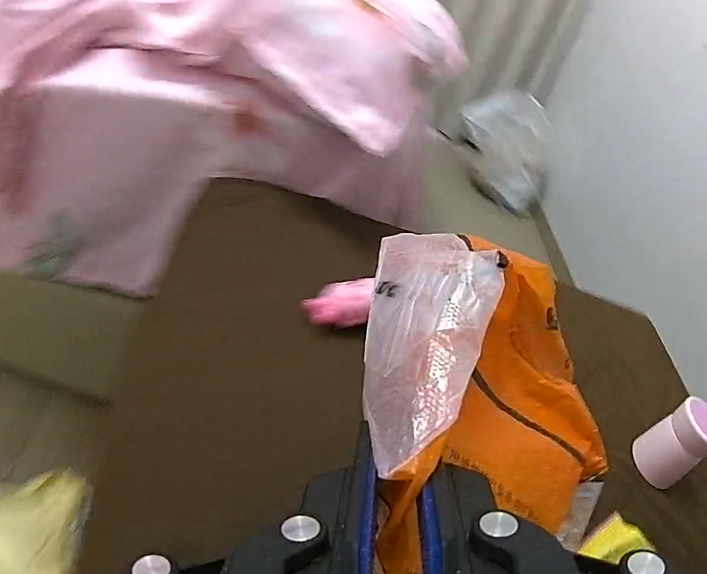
Let me know the depth of the surface at (251, 462). Tell me briefly. Answer: Estimated at 22.8 centimetres.
Give me the depth of the surface at (98, 17). Tell me briefly. Answer: Approximately 40.2 centimetres.
Compute the depth of the surface at (498, 434) in camera coordinates. Tell me briefly. Answer: About 12.1 centimetres from the camera.
